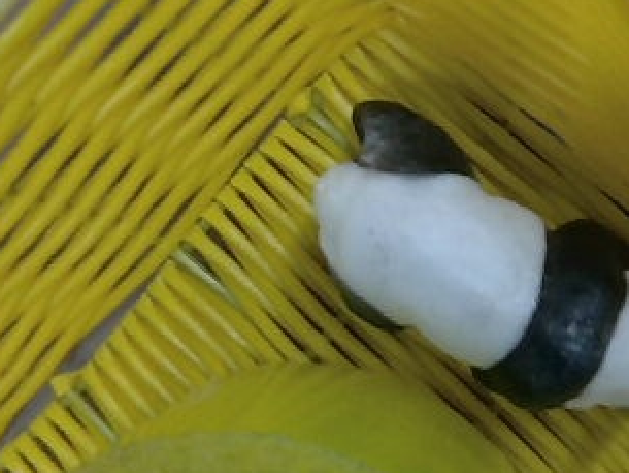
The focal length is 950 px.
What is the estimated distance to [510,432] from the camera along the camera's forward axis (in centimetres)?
20.2

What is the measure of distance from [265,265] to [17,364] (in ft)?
0.188

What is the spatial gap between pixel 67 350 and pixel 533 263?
11.4cm

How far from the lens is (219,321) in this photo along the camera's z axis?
0.218m

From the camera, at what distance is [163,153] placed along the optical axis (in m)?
0.199

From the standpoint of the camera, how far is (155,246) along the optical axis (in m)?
0.217

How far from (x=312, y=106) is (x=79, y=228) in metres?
0.055

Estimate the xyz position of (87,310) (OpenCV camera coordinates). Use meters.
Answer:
(-0.050, 0.016, 0.219)

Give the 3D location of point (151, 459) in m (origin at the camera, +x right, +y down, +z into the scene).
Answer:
(-0.028, 0.038, 0.169)

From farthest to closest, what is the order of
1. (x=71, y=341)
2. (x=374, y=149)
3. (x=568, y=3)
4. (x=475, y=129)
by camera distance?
(x=71, y=341)
(x=475, y=129)
(x=374, y=149)
(x=568, y=3)

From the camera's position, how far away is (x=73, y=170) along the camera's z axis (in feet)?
0.621

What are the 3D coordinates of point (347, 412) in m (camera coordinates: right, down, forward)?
(0.006, 0.033, 0.180)

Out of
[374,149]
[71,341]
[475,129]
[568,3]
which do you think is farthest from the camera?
[71,341]

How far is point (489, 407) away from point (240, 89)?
0.281ft

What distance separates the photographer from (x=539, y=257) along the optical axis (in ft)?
0.528

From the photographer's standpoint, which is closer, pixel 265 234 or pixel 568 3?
pixel 568 3

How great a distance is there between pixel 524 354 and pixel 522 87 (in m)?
0.057

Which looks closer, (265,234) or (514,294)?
(514,294)

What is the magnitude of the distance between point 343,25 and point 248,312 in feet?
0.218

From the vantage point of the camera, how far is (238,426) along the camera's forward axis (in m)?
0.167

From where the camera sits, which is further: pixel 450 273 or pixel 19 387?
pixel 19 387

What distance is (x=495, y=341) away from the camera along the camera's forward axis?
0.162 m

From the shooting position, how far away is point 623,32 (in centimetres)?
14.2
